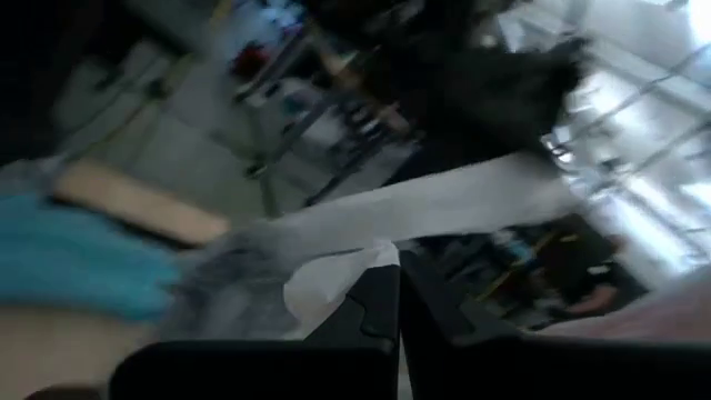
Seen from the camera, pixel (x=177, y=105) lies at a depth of 255 cm.
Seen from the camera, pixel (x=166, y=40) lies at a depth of 76 cm.
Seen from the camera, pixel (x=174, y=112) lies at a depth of 246 cm.
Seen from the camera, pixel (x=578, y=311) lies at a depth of 223 cm.
